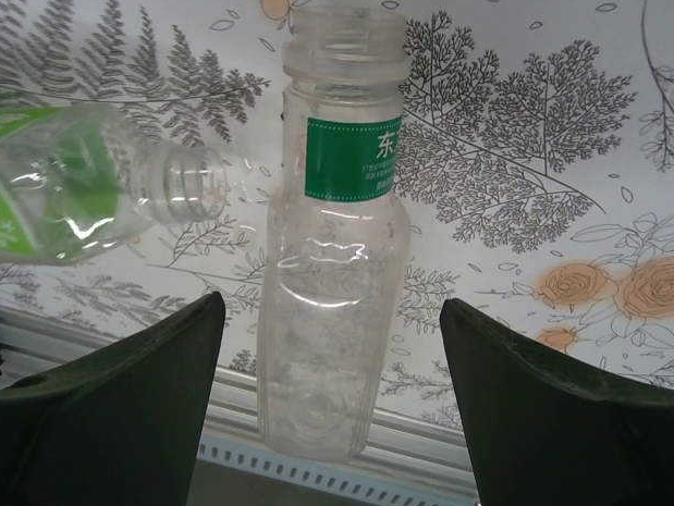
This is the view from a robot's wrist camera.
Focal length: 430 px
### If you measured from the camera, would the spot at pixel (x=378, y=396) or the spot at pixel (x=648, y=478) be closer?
The spot at pixel (x=648, y=478).

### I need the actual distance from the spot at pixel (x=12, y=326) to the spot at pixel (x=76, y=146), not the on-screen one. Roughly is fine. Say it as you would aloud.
Eight inches.

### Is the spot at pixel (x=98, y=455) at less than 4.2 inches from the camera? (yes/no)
Yes.

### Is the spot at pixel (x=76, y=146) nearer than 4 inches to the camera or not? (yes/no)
No.

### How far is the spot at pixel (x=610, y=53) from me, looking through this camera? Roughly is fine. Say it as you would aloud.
Six inches.

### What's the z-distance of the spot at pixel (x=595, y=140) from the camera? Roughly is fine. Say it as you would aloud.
Seven inches.

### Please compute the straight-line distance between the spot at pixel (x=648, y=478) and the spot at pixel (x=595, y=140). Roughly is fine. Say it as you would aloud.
Six inches.

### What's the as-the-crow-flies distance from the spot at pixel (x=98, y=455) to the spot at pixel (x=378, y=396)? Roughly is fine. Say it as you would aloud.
Nine inches.

